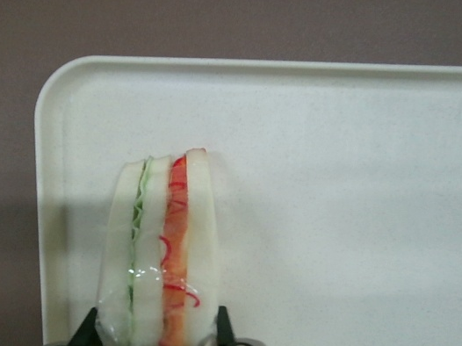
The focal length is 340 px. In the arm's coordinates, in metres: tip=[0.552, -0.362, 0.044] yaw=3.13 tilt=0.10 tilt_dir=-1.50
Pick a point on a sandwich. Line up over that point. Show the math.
Sandwich: at (159, 288)
Where the gripper would land: (180, 322)
Gap right in the picture ≈ -0.006 m
Gap up in the picture ≈ 0.025 m
Picture right, in the arm's axes = (cos(yaw), sin(yaw)) = (cos(3.13), sin(3.13)) = (-1.000, 0.012)
Picture up, in the arm's axes = (-sin(yaw), cos(yaw)) = (-0.012, -1.000)
Move = gap right * picture right + gap up * picture up = -0.006 * (-1.000, 0.012) + 0.025 * (-0.012, -1.000) = (0.006, -0.025) m
Goal = tip + move = (0.552, -0.362) + (0.006, -0.025) = (0.558, -0.387) m
Length of the move = sqrt(0.006^2 + (-0.025)^2) = 0.026 m
Lined up before moving (within 0.02 m)? 0.026 >= 0.02, so no
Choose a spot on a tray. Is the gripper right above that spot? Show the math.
Tray: at (344, 192)
Where the gripper would land: (180, 322)
Gap right in the picture ≈ 0.093 m
Gap up in the picture ≈ 0.061 m
Picture right, in the arm's axes = (cos(yaw), sin(yaw)) = (cos(3.13), sin(3.13)) = (-1.000, 0.012)
Picture up, in the arm's axes = (-sin(yaw), cos(yaw)) = (-0.012, -1.000)
Move = gap right * picture right + gap up * picture up = 0.093 * (-1.000, 0.012) + 0.061 * (-0.012, -1.000) = (-0.094, -0.060) m
Goal = tip + move = (0.552, -0.362) + (-0.094, -0.060) = (0.458, -0.422) m
Length of the move = sqrt((-0.094)^2 + (-0.060)^2) = 0.112 m
Lined up (within 0.02 m)? 0.112 >= 0.02, so no
